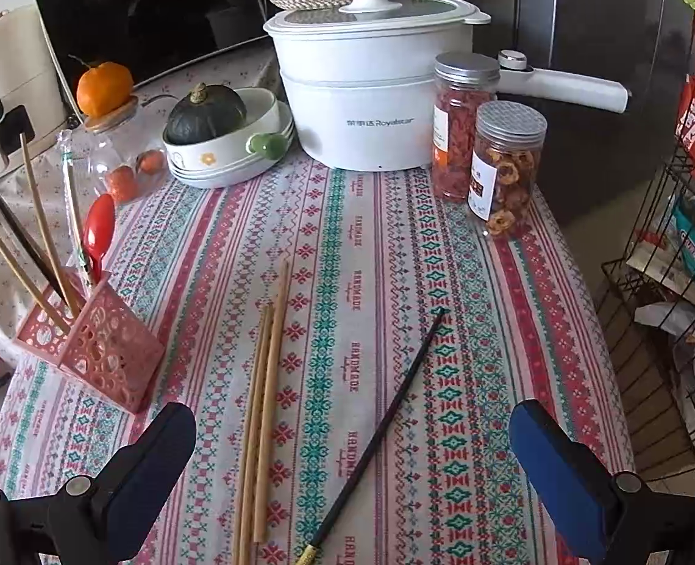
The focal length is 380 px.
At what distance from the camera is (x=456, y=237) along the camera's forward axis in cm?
33.9

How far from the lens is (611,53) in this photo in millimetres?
427

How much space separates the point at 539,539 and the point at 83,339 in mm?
319

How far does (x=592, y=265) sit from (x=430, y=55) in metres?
0.584

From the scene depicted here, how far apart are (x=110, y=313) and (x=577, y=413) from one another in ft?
1.104

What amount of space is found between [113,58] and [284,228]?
0.414m

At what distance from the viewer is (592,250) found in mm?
675

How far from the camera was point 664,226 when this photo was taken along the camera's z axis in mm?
349

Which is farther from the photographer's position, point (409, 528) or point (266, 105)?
point (266, 105)

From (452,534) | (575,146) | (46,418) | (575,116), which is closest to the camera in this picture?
(452,534)

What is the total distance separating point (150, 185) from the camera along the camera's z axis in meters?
0.472

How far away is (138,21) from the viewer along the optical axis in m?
0.396

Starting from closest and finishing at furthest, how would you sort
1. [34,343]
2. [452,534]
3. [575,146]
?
[452,534], [34,343], [575,146]

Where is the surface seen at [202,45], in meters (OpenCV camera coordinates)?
(-0.231, -0.379, 0.481)

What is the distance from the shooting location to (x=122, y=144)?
41.0cm

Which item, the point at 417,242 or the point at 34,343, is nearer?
the point at 34,343

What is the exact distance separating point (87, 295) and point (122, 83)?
0.323 metres

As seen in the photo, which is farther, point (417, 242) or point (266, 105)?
point (266, 105)

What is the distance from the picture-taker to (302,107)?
37.4cm

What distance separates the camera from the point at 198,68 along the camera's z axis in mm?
532

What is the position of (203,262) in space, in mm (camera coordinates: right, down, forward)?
(-145, -21, 358)

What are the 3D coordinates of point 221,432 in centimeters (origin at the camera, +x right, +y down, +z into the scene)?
(-9.2, 10.7, 24.6)

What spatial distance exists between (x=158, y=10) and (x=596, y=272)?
0.907m
